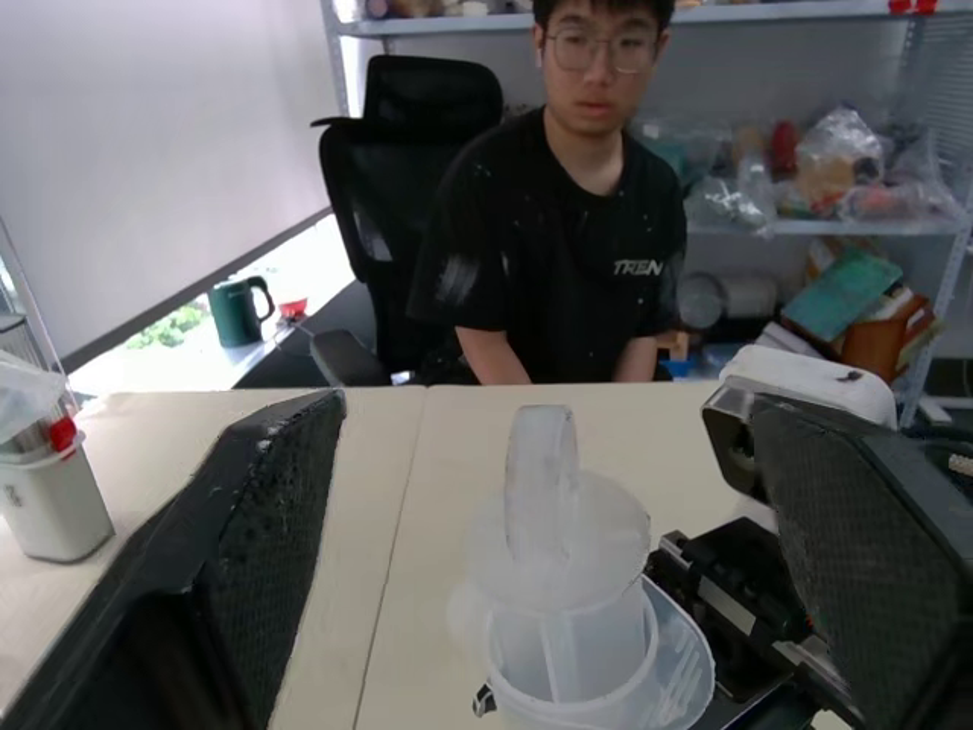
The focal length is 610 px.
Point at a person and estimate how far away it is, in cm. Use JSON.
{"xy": [586, 228], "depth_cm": 86.5}
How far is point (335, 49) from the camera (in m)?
1.476
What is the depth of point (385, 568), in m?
0.443
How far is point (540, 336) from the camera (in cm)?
91.3
